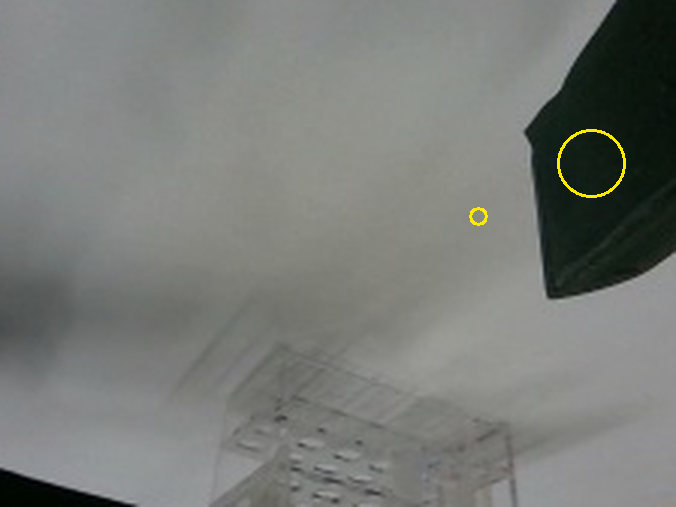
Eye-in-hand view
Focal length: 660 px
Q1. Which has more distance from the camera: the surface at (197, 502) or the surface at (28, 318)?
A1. the surface at (197, 502)

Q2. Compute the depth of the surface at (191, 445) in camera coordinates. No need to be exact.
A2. ~45 centimeters

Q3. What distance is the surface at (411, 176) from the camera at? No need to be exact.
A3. ~26 centimeters

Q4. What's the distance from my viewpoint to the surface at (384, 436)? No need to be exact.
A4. ~35 centimeters

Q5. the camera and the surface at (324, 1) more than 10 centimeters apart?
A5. yes

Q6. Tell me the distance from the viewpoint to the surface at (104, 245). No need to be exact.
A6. ~30 centimeters

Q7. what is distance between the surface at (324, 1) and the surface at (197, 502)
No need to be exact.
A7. ~46 centimeters

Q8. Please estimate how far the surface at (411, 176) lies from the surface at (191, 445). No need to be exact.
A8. ~29 centimeters

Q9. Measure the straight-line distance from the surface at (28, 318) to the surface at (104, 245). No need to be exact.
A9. ~9 centimeters

